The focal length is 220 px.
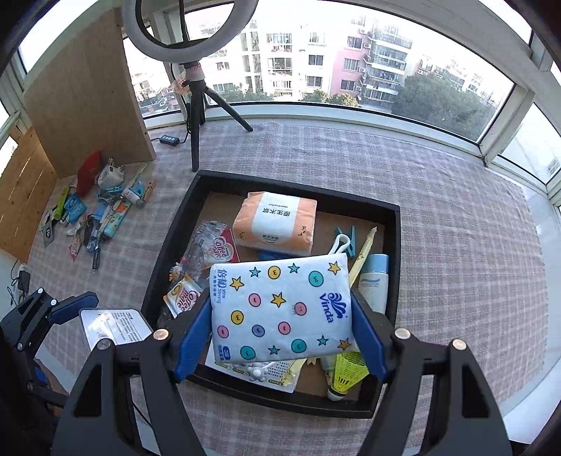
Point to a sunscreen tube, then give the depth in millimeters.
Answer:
(376,280), 273 millimeters

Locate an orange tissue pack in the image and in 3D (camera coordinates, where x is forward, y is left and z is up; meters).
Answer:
(275,222), at (0.287, 0.008, 0.015)

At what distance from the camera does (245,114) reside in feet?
1.553

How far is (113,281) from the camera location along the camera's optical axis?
31.8 cm

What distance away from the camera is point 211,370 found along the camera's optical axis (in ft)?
0.841

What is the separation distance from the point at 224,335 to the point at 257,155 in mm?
392

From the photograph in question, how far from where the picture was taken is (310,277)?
103 mm

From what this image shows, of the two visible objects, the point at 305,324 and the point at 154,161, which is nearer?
the point at 305,324

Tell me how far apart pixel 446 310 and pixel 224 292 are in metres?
0.378

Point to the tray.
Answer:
(169, 245)

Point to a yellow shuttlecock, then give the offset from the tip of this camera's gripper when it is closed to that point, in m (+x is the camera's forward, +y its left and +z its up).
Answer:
(345, 373), offset (0.089, -0.078, -0.136)

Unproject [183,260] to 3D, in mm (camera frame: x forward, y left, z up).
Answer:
(306, 150, -41)

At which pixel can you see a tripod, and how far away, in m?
(194, 116), 0.340 m

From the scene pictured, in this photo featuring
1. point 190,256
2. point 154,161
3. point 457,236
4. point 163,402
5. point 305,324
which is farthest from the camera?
point 154,161

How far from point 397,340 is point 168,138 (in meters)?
0.584

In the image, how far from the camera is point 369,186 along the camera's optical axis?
1.263 ft

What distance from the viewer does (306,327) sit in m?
0.095

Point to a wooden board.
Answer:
[80,94]

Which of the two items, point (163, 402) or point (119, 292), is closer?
point (163, 402)

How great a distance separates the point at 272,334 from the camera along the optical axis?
0.094 m

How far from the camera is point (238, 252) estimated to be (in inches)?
13.15

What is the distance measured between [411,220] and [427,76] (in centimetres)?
36.5

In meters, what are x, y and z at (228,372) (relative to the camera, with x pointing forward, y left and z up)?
(0.229, 0.067, -0.177)
